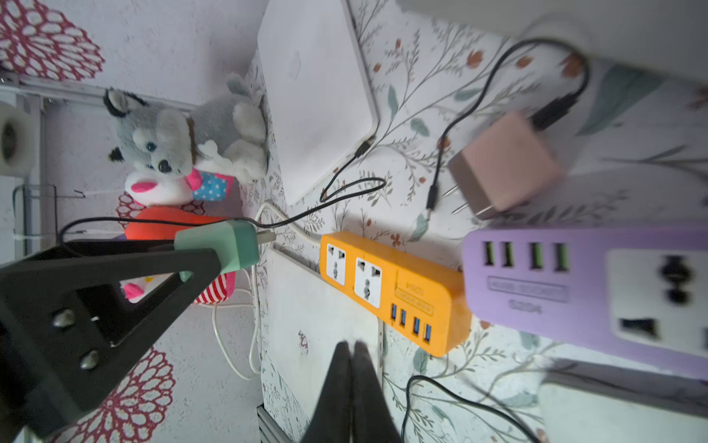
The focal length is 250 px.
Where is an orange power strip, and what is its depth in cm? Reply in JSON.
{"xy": [394, 283], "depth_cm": 19.5}
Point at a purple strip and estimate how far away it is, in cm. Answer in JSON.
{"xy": [575, 287], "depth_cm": 10.9}
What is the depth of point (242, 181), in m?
0.514
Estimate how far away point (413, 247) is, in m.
0.216
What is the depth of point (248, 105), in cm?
45.4
